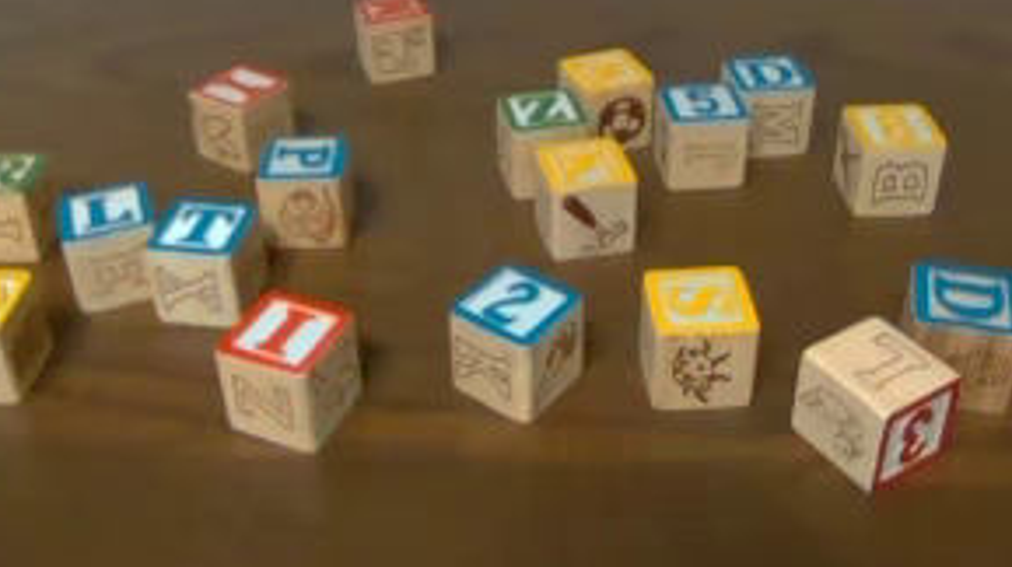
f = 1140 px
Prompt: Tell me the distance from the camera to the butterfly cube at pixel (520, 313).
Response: The camera sees the butterfly cube at pixel (520, 313) at a depth of 13 inches.

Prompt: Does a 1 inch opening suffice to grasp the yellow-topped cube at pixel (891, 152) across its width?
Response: nope

